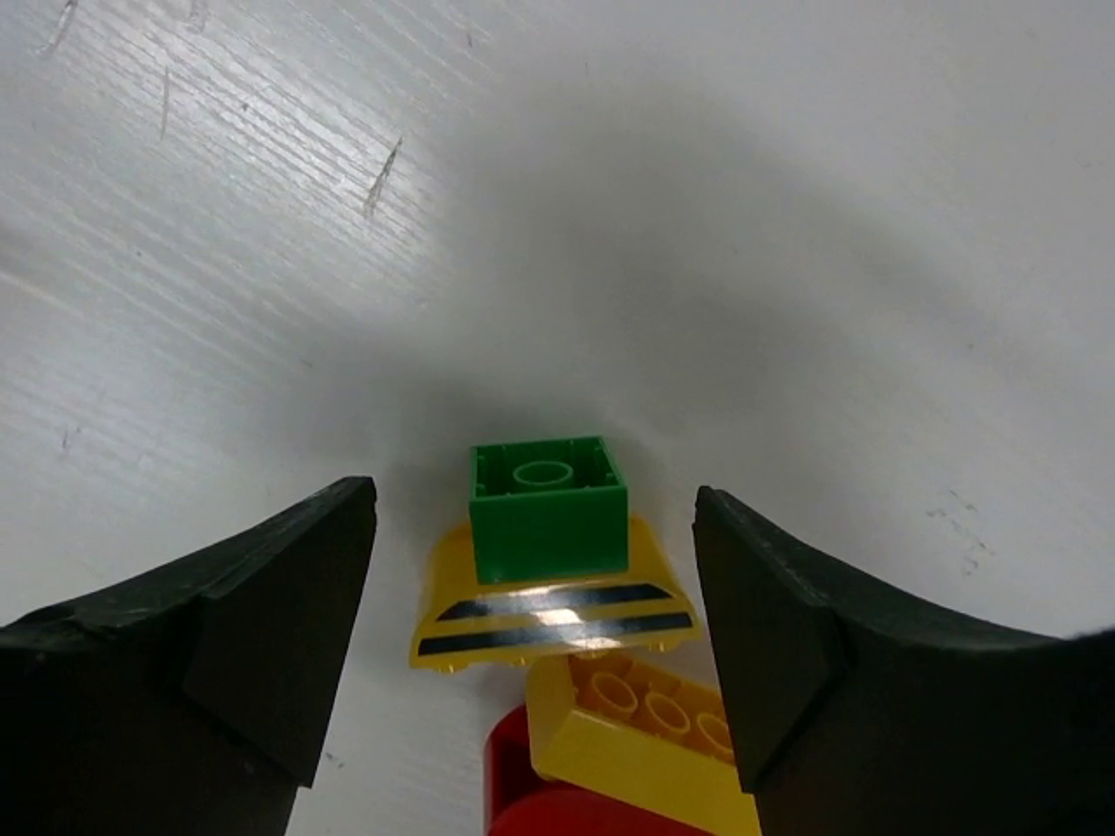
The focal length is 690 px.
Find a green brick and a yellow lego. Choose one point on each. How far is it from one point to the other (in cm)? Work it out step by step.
Green brick: at (547, 504), depth ≈ 13.6 cm
Yellow lego: at (624, 730), depth ≈ 15.4 cm
Offset in the image plane ≈ 5.6 cm
Depth offset = 15.4 - 13.6 = 1.8 cm
Total distance = √(offset in the image plane² + depth offset²) = √(5.6² + 1.8²) = 5.9 cm
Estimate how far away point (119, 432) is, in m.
0.155
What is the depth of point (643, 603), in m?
0.144
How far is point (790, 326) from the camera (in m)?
0.163
